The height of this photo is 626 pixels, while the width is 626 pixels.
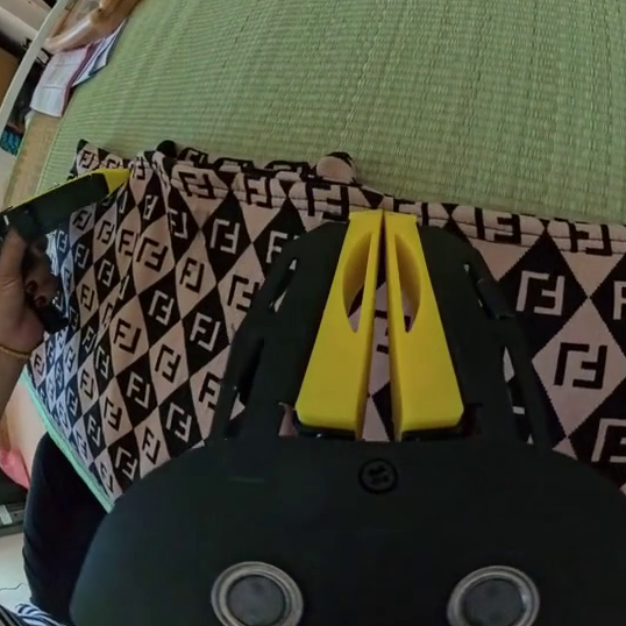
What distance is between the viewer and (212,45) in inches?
11.40

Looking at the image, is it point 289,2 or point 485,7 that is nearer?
point 485,7

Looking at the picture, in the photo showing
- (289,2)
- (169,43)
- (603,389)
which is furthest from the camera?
(169,43)

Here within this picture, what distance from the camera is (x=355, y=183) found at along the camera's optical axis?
19.7cm

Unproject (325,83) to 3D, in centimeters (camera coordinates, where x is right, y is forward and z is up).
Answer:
(0.3, 22.5, 18.7)

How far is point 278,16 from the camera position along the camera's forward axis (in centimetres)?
24.5

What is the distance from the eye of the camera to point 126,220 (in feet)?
1.002

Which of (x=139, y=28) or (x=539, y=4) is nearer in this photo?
(x=539, y=4)

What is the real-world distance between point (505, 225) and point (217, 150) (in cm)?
25.9

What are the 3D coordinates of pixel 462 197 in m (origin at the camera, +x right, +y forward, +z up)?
(0.095, 0.183, 0.072)

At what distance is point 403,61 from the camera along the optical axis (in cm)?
19.3

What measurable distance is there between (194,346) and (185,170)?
144 mm

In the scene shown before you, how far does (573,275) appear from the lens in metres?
0.139

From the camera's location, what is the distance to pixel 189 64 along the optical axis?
0.307m

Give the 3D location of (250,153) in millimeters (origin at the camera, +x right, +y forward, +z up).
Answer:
(-59, 261, 135)

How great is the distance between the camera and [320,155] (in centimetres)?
23.0

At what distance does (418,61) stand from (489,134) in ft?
0.282

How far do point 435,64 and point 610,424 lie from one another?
0.266 meters

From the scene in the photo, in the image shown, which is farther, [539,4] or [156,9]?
[156,9]

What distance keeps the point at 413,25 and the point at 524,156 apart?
150 mm

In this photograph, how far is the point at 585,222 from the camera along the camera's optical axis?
0.436 ft

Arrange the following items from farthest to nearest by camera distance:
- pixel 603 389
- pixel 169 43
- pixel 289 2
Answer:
1. pixel 169 43
2. pixel 289 2
3. pixel 603 389

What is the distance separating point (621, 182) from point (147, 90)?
523 millimetres
